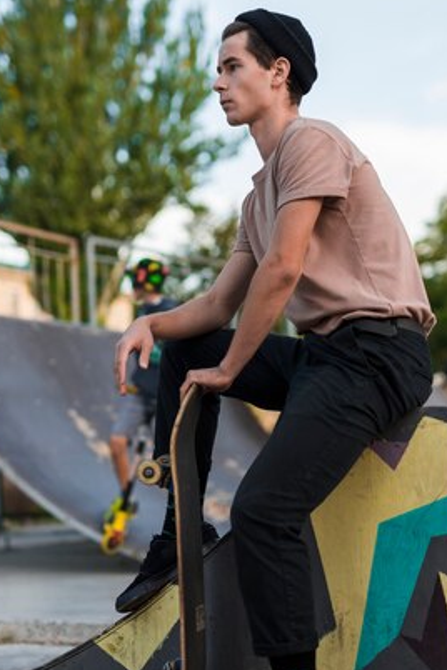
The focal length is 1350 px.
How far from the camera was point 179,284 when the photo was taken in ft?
65.6

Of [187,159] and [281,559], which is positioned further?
[187,159]

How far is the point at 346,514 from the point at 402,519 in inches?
6.3

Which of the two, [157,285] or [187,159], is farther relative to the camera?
[187,159]

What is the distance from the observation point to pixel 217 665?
3819mm

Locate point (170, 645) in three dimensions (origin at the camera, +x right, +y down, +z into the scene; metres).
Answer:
(-0.15, 0.90, 3.87)

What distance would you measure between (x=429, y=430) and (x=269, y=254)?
2.11ft

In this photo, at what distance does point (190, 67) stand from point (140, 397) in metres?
25.1

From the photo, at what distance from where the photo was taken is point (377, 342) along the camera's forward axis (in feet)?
11.8

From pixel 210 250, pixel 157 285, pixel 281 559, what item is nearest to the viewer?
pixel 281 559

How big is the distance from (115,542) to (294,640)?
535cm

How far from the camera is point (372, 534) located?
3.68 metres

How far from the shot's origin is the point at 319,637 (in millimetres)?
3645

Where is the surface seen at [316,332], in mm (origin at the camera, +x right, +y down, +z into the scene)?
(254, -7, 3725)

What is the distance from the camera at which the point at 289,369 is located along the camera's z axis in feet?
12.5

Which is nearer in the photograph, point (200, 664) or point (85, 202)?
point (200, 664)

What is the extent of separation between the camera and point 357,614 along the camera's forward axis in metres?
3.66

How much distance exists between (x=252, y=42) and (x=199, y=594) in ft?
5.05

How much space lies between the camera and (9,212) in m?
32.1

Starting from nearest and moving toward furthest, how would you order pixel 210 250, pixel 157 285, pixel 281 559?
pixel 281 559
pixel 157 285
pixel 210 250

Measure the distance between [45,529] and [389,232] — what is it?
40.3 feet

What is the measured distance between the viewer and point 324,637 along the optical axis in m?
3.70

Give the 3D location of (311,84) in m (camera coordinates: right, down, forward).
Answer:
(0.25, -0.72, 3.91)
